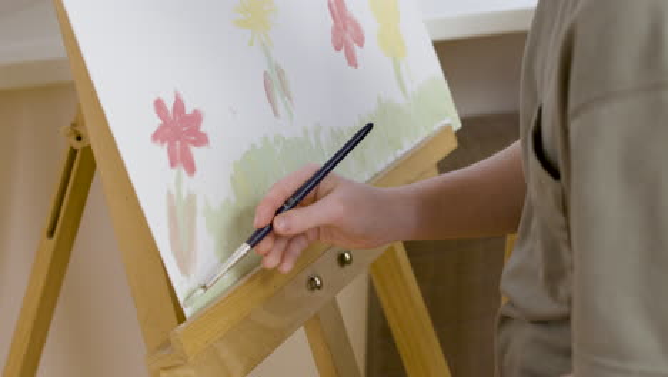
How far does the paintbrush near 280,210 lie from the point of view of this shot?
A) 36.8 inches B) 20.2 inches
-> A
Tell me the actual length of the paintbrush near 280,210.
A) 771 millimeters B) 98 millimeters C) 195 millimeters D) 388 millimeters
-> C
